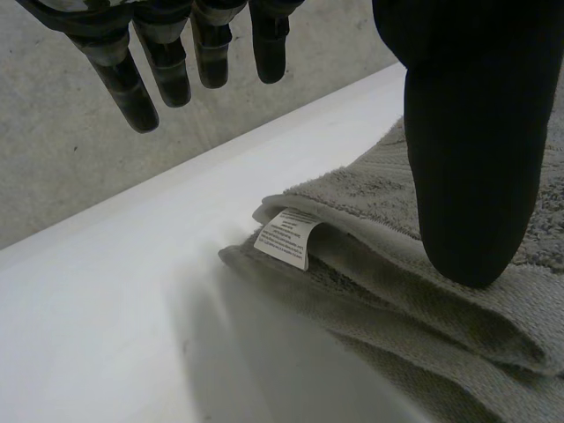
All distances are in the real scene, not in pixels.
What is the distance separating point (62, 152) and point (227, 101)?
0.994 feet

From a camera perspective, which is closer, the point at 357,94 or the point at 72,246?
the point at 72,246

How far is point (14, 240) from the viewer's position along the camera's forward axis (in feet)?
1.905

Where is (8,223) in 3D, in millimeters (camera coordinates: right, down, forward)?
(-457, 15, 571)

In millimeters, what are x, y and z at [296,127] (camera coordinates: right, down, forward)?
(25, -158, 625)

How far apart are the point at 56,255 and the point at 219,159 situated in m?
0.280

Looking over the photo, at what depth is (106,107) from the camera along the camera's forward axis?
23.14 inches

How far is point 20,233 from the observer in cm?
58.3

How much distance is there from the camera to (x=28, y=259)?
463mm

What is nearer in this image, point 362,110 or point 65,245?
point 65,245

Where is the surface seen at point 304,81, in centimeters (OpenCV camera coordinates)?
(4.6, -28.0, 72.7)

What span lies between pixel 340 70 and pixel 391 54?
0.481 ft

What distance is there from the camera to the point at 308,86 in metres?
0.735

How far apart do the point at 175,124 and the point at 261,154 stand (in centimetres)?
20.1

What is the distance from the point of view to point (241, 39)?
0.653 meters

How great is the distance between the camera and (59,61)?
0.544 meters

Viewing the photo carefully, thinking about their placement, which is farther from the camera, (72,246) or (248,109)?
(248,109)

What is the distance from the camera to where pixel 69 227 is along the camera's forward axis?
1.761ft

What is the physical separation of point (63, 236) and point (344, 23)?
2.200ft

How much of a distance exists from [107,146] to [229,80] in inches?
10.02

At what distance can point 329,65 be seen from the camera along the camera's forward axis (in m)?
0.742
